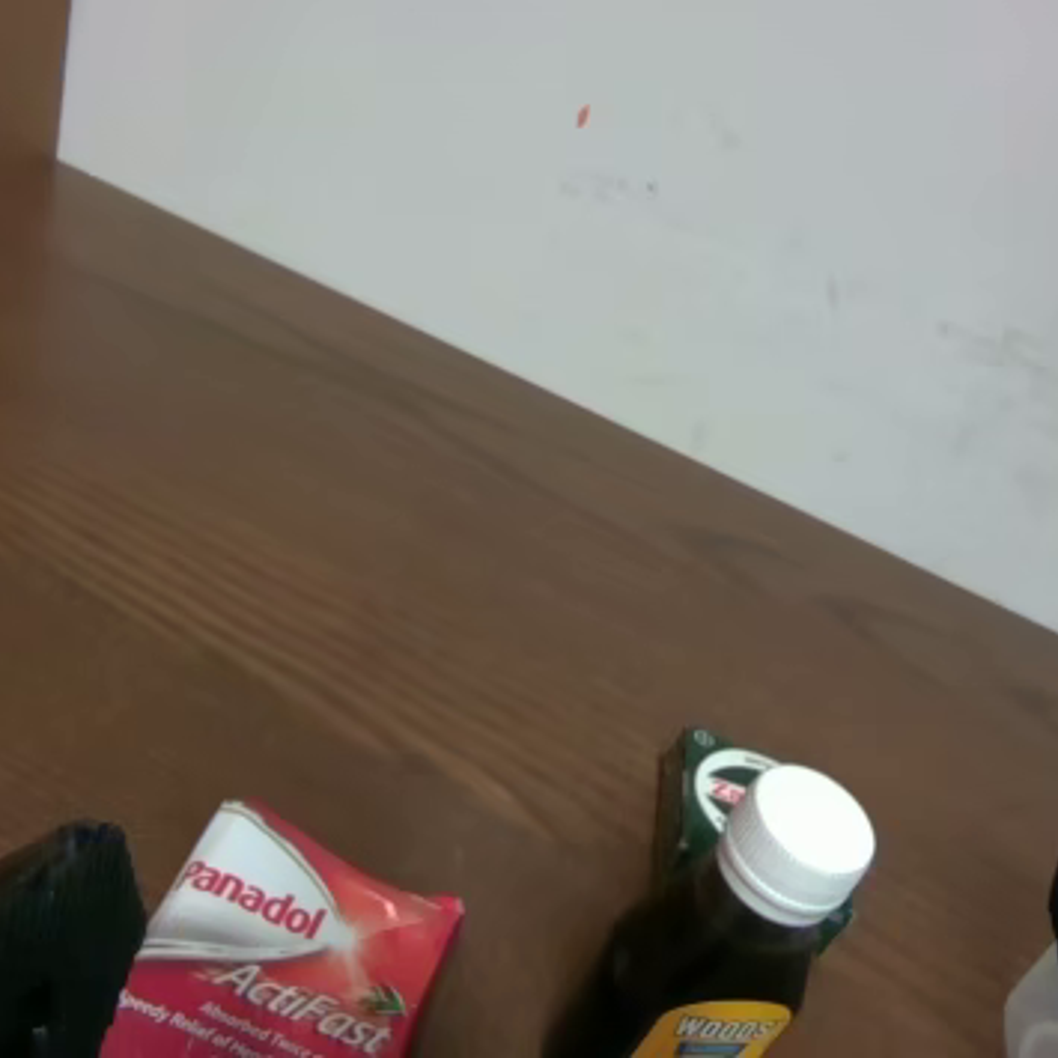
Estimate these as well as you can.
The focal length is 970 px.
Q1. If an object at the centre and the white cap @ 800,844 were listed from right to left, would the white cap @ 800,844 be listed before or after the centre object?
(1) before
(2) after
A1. (1) before

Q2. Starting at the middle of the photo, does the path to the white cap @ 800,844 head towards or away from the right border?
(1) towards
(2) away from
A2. (1) towards

